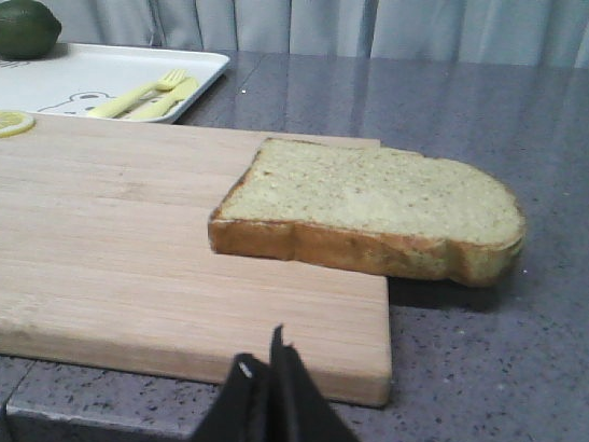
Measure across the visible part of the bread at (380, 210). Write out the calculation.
Actual size ≈ 13.8 cm
Opposite edges: (231, 190), (524, 230)
Apparent size = √((524 − 231)² + (230 − 190)²) = 296 px
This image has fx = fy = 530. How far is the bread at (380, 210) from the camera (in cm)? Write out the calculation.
Depth = focal length × actual size ÷ apparent size = 530 × 13.8 ÷ 296 = 24.7 cm
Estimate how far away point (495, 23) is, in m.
0.659
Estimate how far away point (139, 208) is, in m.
0.287
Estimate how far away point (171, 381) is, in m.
0.201
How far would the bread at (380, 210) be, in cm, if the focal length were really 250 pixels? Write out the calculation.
Depth = focal length × actual size ÷ apparent size = 250 × 13.8 ÷ 296 = 11.7 cm
